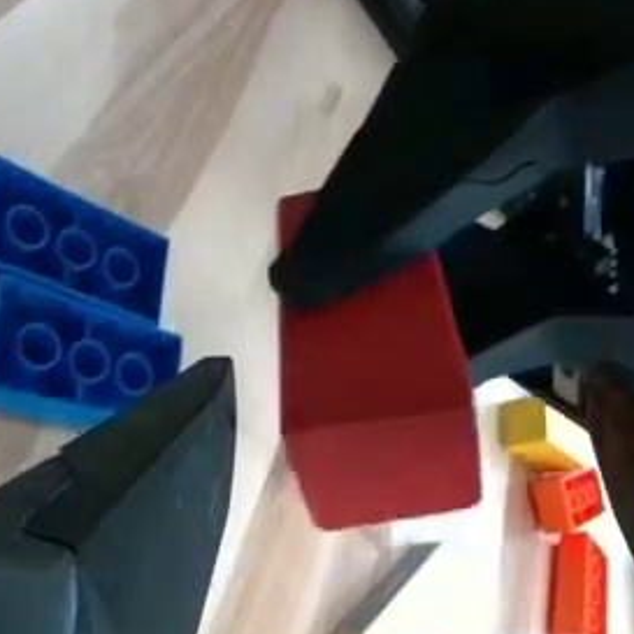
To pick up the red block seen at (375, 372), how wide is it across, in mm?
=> Probably around 30 millimeters.
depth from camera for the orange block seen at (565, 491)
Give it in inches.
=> 18.1 inches, roughly.
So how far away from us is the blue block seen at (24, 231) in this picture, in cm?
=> Roughly 21.6 centimeters from the viewpoint.
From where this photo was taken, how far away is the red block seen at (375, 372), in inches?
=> It's 4.8 inches away.
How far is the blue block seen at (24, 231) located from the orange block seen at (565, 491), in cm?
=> Somewhere around 36.4 centimeters.
